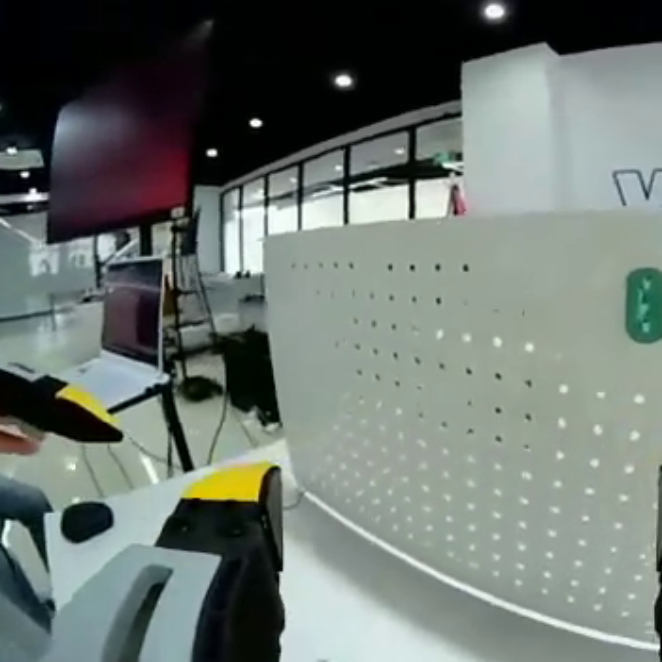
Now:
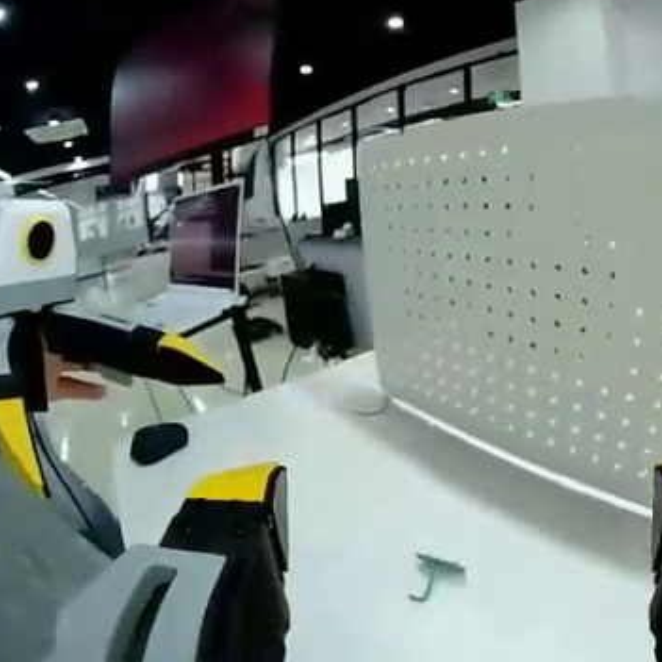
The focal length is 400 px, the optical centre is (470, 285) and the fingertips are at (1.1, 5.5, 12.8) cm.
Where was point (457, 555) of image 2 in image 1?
out of view
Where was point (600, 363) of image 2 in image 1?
[520, 473]
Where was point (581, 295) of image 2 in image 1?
[498, 401]
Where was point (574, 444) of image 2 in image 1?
[496, 551]
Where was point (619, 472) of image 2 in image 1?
[549, 581]
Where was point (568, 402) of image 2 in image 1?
[487, 510]
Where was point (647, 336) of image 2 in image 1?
[571, 449]
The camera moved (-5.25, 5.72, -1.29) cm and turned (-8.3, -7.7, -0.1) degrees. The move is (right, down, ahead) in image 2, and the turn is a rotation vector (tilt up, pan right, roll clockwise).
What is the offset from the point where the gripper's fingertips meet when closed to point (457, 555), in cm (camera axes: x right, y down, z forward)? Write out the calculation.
Match in image 1: out of view, so can't triangulate
Estimated depth ≈ 29.2 cm
Right of the camera ≈ -1.1 cm
Down from the camera ≈ 23.5 cm
Offset = (right, down, depth) − fingertips = (-1.1, 23.5, 29.2) − (1.1, 5.5, 12.8) = (-2.2, 18.0, 16.4) cm
Is that point where the fingertips would close? no
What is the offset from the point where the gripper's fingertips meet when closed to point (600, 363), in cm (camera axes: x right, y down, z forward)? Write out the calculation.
Match in image 1: (520, 473)
Lens distortion: too large to triangulate
Estimated depth ≈ 32.4 cm
Right of the camera ≈ 11.1 cm
Down from the camera ≈ 6.6 cm
Offset = (right, down, depth) − fingertips = (11.1, 6.6, 32.4) − (1.1, 5.5, 12.8) = (10.0, 1.1, 19.6) cm
Is that point where the fingertips would close? no
